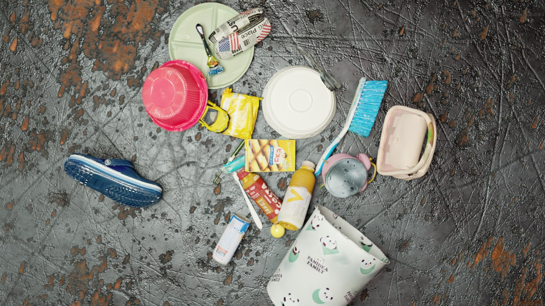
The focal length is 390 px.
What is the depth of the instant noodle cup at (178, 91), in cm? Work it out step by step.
Edges: (174, 59), (174, 131)
Actual span parallel to the image plane: about 18.6 cm
Apparent span = 131 - 59 = 72 px
Depth = focal length * actual span / apparent span = 390 * 18.6 / 72 = 100.8 cm
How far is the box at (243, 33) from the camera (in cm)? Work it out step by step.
Edges: (215, 51), (269, 21)
Actual span parallel to the image plane: about 16.2 cm
Apparent span = sqrt((269 - 215)^2 + (51 - 21)^2) = 62 px
Depth = focal length * actual span / apparent span = 390 * 16.2 / 62 = 101.9 cm
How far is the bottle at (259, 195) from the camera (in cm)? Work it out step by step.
Edges: (237, 172), (277, 221)
Actual span parallel to the image plane: about 17.2 cm
Apparent span = sqrt((277 - 237)^2 + (221 - 172)^2) = 63 px
Depth = focal length * actual span / apparent span = 390 * 17.2 / 63 = 106.5 cm
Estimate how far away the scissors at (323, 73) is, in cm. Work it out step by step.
Edges: (296, 44), (338, 89)
Actual span parallel to the image plane: about 16.5 cm
Apparent span = sqrt((338 - 296)^2 + (89 - 44)^2) = 62 px
Depth = focal length * actual span / apparent span = 390 * 16.5 / 62 = 103.8 cm
